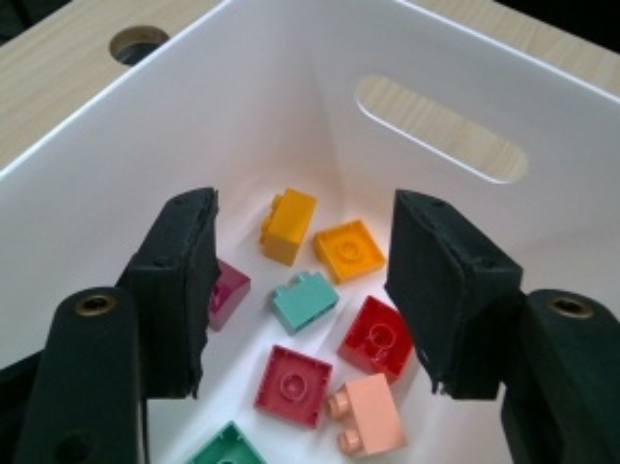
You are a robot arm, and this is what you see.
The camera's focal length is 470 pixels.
Compute the depth of the teal block at (305, 298) in camera coordinates.
10.0 inches

what length is the teal block at (305, 298)
1.3 inches

open gripper how much for the teal block at (305, 298)?
0.9 inches

